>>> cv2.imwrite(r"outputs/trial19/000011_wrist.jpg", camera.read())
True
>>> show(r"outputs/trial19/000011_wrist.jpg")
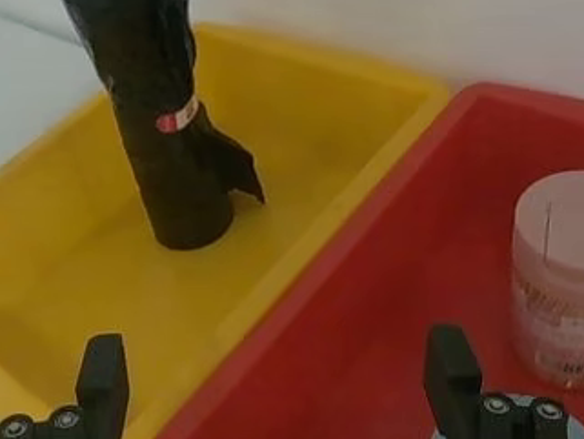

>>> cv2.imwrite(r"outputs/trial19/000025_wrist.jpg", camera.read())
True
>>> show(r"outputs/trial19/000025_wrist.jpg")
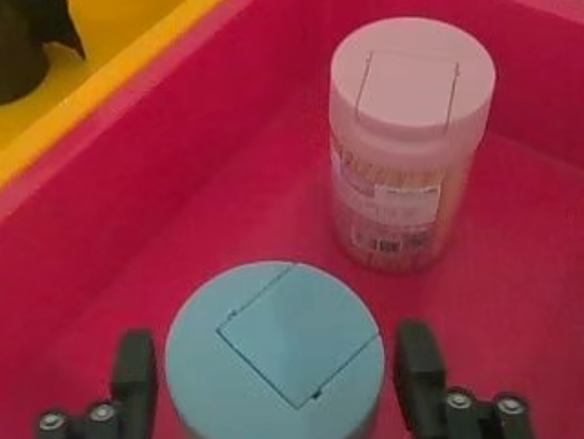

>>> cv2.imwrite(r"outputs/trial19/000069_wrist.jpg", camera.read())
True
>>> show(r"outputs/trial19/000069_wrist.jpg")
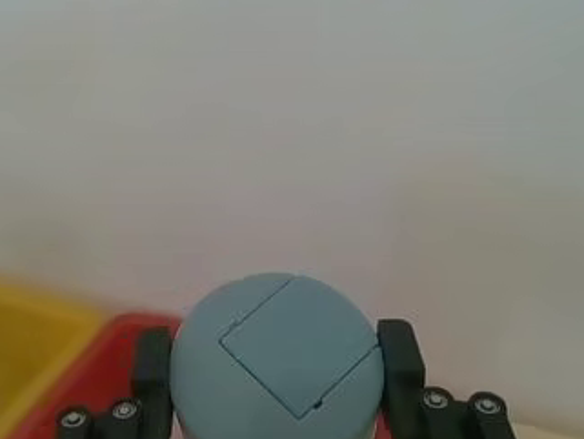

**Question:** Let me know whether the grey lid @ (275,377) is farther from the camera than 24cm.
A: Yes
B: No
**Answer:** B

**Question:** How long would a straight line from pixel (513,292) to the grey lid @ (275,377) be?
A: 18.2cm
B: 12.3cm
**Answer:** A

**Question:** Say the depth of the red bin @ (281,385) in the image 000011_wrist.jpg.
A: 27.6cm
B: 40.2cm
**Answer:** A

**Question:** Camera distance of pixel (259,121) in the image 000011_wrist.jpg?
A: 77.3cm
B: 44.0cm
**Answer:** B

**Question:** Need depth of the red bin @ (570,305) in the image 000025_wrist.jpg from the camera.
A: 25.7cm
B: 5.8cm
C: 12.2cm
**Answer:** A

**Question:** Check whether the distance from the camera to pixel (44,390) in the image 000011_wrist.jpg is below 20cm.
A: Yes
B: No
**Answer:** B

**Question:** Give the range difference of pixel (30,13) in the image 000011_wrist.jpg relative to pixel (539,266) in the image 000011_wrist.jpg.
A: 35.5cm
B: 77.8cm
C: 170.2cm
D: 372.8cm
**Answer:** A

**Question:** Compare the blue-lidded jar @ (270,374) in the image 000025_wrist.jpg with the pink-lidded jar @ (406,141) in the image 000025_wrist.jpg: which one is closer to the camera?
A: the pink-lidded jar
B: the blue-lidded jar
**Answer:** B

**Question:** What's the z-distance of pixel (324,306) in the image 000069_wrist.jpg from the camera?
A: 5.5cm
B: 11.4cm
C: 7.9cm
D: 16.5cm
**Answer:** D

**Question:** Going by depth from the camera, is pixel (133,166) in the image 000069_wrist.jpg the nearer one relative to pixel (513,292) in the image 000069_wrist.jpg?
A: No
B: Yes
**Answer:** A

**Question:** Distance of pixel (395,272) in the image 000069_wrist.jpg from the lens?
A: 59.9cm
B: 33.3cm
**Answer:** B

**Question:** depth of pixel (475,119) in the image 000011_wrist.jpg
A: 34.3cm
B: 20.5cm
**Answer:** A

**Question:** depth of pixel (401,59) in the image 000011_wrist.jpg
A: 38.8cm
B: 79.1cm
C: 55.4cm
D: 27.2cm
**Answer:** A

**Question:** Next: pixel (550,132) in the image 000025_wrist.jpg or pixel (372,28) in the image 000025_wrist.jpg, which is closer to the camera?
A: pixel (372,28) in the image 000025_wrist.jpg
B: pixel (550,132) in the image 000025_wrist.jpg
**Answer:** A

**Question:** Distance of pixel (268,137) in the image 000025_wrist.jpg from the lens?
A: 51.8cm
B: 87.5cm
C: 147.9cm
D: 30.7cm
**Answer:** D

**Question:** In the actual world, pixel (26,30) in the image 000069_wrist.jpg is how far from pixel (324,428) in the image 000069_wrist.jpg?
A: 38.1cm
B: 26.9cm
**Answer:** B

